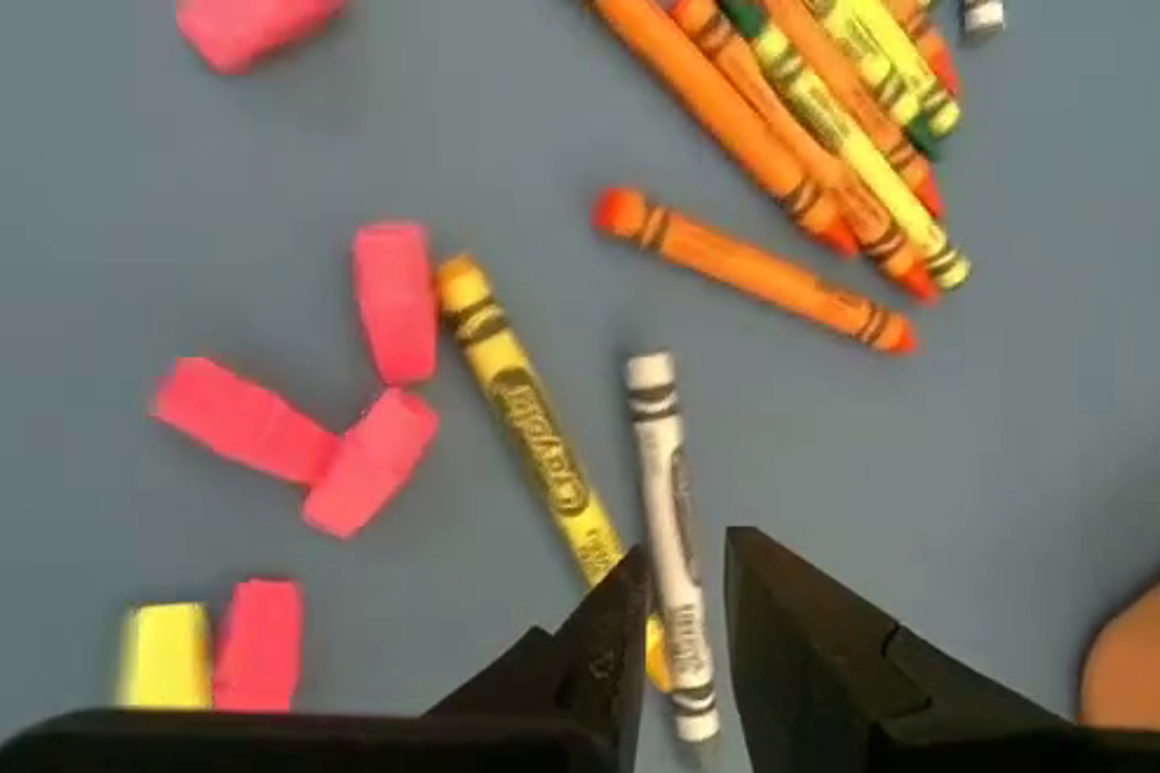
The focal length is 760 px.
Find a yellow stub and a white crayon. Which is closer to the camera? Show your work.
Yellow stub: pixel (163, 659), depth ≈ 10.6 cm
White crayon: pixel (649, 367), depth ≈ 14.3 cm
Compare the depths: 10.6 < 14.3
Closer: yellow stub
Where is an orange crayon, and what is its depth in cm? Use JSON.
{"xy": [632, 219], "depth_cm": 13.9}
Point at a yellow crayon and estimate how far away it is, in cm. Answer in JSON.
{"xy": [508, 379], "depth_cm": 12.8}
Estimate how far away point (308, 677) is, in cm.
12.2
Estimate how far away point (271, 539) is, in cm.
11.7
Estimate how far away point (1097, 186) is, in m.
0.219
